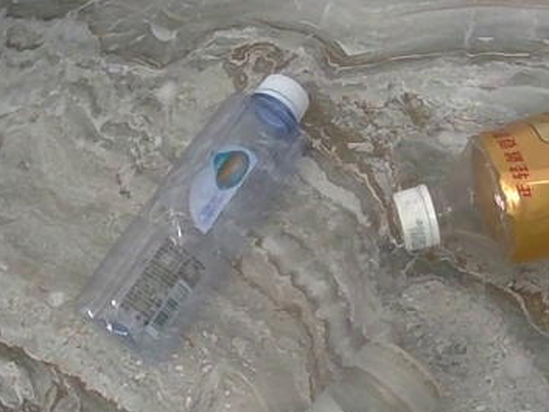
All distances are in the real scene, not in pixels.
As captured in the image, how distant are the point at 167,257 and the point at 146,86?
20.3 centimetres

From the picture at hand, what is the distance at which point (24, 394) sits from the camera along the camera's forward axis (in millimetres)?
335

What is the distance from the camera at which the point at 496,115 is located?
364 millimetres

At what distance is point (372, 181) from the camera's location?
360 mm

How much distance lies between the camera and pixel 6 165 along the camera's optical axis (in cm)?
45.0

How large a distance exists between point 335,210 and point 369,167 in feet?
0.117

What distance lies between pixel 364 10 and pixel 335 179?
0.154 metres

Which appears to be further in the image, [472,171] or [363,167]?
[363,167]

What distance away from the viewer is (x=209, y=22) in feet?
1.598

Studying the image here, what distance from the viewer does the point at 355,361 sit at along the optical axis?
258 millimetres

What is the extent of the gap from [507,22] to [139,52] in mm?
274

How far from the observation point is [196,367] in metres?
0.319

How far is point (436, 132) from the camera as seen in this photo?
36.8 centimetres

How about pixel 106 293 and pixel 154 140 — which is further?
pixel 154 140

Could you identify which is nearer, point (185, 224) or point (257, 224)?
point (185, 224)

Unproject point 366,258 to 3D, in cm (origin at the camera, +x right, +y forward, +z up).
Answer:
(5.0, 33.1, -2.9)

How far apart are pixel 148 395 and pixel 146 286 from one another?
6.5cm

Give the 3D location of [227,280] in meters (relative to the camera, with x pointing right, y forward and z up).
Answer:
(-0.027, 0.346, -0.043)

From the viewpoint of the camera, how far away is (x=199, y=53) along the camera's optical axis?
0.467m

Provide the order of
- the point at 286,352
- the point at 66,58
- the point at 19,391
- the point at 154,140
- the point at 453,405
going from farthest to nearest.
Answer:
the point at 66,58
the point at 154,140
the point at 19,391
the point at 286,352
the point at 453,405

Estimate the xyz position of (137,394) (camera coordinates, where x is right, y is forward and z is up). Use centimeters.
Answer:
(-7.3, 31.8, -10.0)

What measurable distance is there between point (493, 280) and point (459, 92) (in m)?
0.132

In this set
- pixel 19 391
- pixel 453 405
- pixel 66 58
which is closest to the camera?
pixel 453 405
